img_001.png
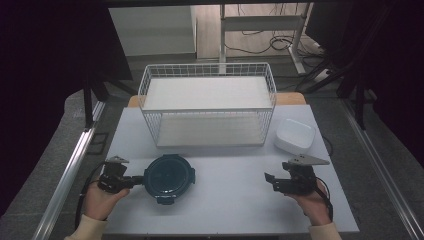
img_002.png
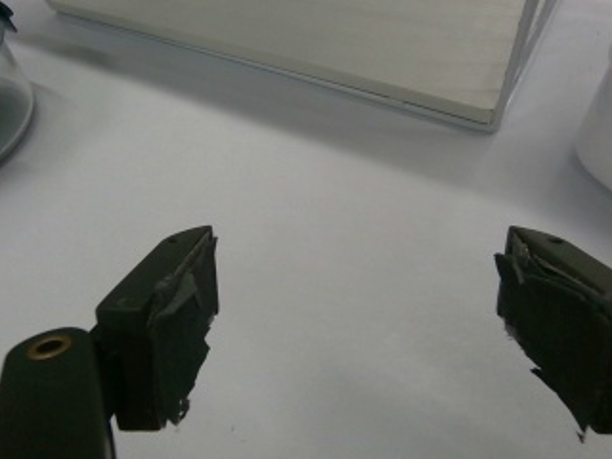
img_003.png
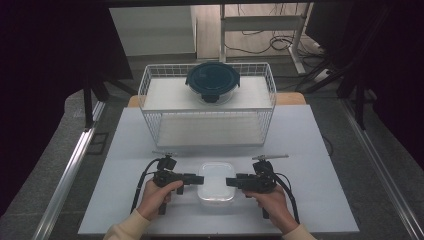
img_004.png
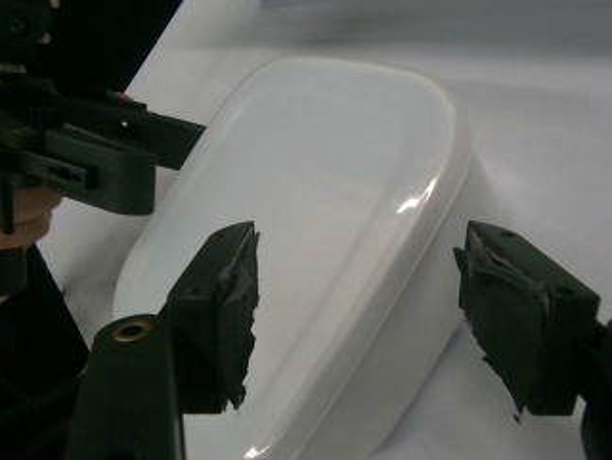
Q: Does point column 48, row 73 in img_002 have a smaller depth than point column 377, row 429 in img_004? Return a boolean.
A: false
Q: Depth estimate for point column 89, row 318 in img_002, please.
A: 8.0 inches
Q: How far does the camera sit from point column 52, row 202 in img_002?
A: 9.8 inches
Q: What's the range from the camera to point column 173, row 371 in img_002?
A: 2.9 inches
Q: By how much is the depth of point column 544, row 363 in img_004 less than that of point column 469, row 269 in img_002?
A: 4.4 inches
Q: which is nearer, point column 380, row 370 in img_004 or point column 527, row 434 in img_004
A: point column 527, row 434 in img_004
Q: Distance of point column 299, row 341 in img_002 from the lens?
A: 7.0 inches
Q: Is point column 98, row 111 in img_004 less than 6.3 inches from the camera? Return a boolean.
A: false
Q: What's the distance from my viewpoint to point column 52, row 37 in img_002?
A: 14.0 inches
